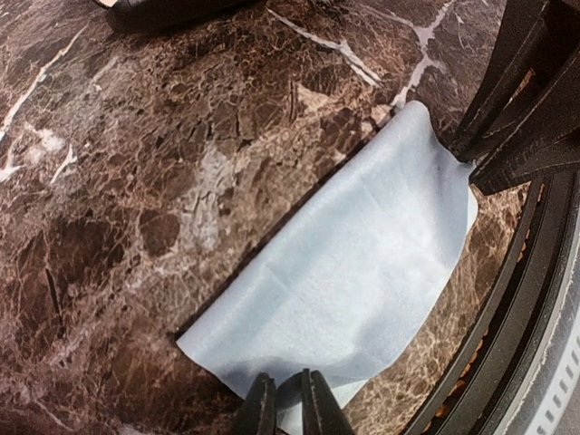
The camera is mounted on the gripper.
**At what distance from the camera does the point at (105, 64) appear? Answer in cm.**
Its depth is about 11.6 centimetres.

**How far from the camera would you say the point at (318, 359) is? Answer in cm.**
That's 10.4 centimetres.

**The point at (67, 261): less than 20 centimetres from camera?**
Yep

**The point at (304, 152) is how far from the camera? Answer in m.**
The point at (304, 152) sits about 0.123 metres away.

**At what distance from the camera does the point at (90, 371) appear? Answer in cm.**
About 8.9 centimetres.

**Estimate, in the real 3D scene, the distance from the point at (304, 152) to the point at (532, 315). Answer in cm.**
My estimate is 15.6 centimetres.

